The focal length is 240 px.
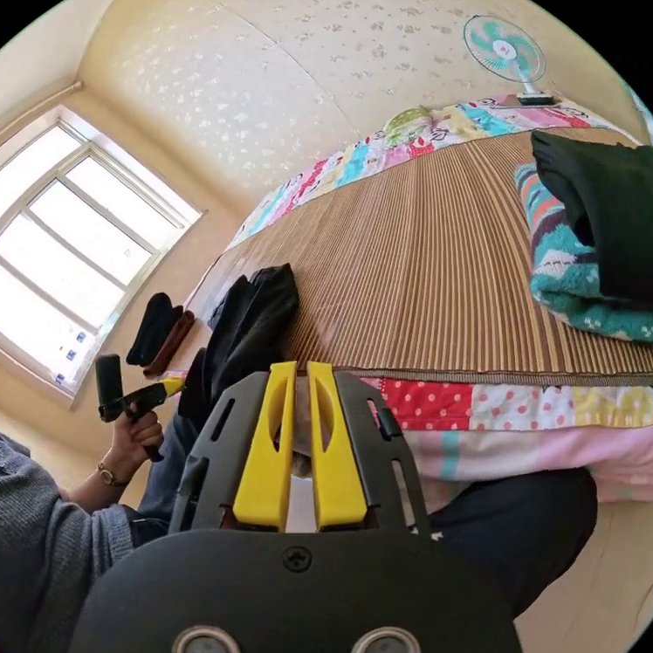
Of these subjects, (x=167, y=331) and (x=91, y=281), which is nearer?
(x=167, y=331)

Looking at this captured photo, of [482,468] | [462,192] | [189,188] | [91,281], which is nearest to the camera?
[482,468]

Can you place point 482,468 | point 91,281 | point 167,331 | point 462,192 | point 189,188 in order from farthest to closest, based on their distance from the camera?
point 189,188
point 91,281
point 167,331
point 462,192
point 482,468

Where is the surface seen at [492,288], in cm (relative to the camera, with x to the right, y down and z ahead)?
(19.6, -5.1, 25.7)

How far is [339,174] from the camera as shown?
921 mm

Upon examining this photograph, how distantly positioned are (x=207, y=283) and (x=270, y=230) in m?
0.403

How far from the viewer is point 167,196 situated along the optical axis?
5.029ft

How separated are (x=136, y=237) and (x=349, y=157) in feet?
4.962

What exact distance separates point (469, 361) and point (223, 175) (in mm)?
1993

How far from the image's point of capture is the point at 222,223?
1753mm

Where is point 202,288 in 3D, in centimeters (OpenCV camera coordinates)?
(-57.6, -19.7, 106.9)

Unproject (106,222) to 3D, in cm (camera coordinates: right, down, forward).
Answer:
(-151.2, -84.0, 124.2)

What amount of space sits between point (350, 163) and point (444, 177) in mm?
612

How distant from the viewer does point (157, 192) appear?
1.507 meters

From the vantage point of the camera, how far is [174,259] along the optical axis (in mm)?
1454

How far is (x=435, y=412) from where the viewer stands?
0.210 metres

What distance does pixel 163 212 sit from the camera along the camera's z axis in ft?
5.173

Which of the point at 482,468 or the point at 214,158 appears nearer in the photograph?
the point at 482,468

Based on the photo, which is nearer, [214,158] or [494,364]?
[494,364]

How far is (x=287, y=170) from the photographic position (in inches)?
57.03

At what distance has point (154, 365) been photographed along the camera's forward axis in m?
0.730

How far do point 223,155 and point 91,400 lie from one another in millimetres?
1813

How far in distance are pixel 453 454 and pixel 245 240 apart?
117.4 cm
